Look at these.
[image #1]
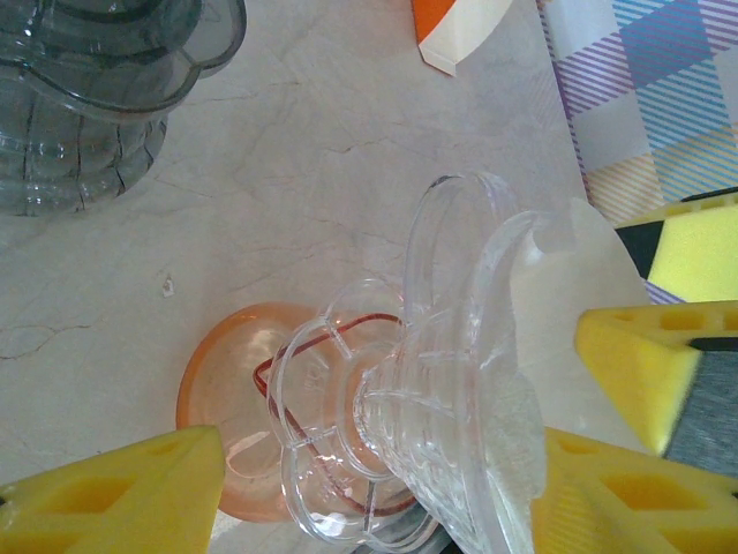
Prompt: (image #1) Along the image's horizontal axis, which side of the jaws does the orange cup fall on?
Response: left

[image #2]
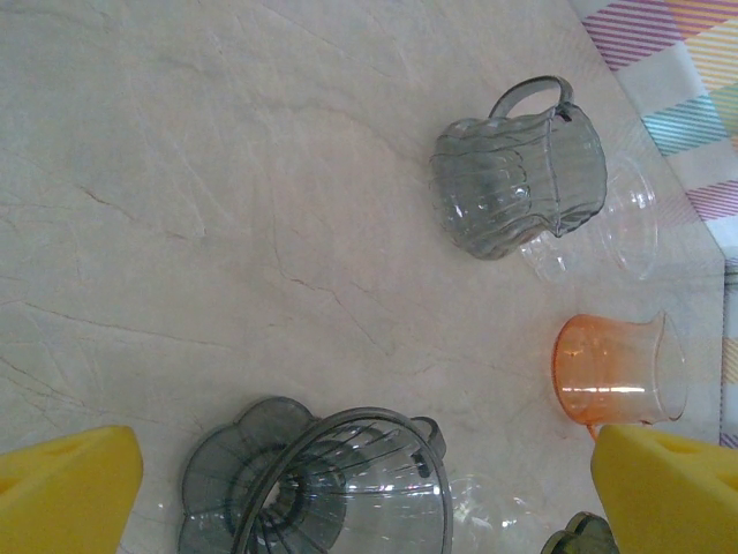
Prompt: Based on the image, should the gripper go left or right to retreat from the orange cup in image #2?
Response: left

